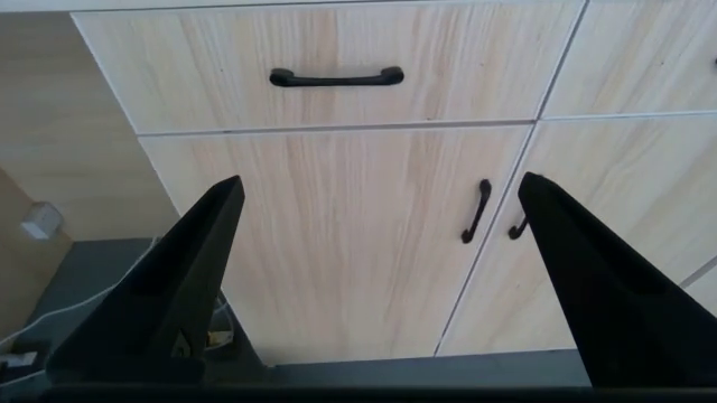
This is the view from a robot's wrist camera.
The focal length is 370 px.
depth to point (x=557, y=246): 102 mm
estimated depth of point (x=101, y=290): 1228 mm
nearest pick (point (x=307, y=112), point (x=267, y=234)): point (x=307, y=112)
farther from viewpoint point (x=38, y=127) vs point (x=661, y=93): point (x=38, y=127)
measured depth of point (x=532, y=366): 965 mm
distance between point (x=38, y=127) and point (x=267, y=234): 864 mm
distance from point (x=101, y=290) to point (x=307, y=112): 1227 mm
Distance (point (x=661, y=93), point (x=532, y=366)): 809 mm
